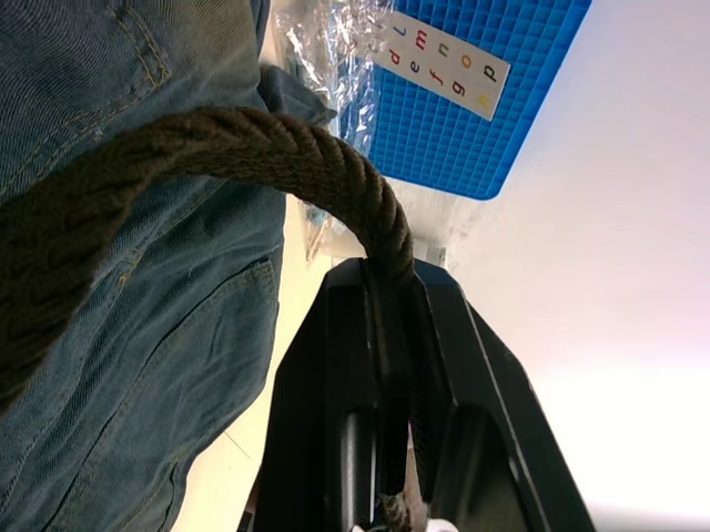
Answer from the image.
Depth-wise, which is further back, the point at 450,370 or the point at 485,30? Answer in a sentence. Depth comparison of the point at 450,370 and the point at 485,30: the farther is the point at 485,30.
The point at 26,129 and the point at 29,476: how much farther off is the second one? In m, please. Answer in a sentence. How much farther the point at 29,476 is than the point at 26,129 from the camera: 0.06 m.
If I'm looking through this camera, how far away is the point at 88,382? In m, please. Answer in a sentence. The camera sees the point at 88,382 at a depth of 0.17 m.
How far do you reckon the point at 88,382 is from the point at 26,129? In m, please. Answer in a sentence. The 3D distance between the point at 88,382 and the point at 26,129 comes to 0.11 m.
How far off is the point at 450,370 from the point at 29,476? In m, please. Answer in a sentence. From the point at 29,476 to the point at 450,370 it is 0.17 m.
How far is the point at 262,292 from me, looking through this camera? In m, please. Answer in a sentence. Measured from the camera, the point at 262,292 is 0.31 m away.
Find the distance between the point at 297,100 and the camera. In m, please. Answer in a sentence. From where the picture was taken, the point at 297,100 is about 0.27 m away.
